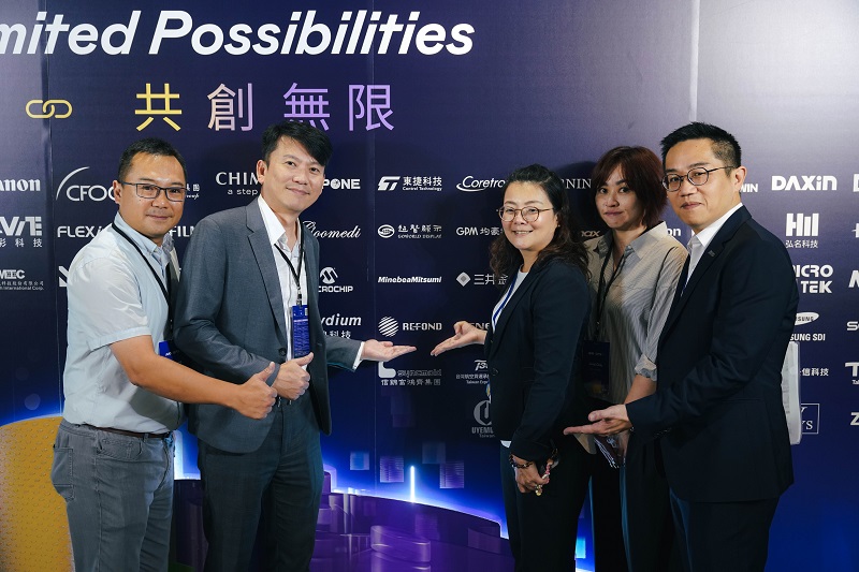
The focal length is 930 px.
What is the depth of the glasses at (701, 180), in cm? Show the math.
Opposite edges: (662, 184), (732, 168)
True span ≈ 16.5 cm
Apparent span = √((732 − 662)² + (184 − 168)²) = 72 px
Depth = focal length × true span ÷ apparent span = 930 × 16.5 ÷ 72 = 213.1 cm
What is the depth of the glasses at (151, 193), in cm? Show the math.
Opposite edges: (122, 184), (187, 190)
True span ≈ 15.9 cm
Apparent span = √((187 − 122)² + (190 − 184)²) = 65 px
Depth = focal length × true span ÷ apparent span = 930 × 15.9 ÷ 65 = 227.5 cm
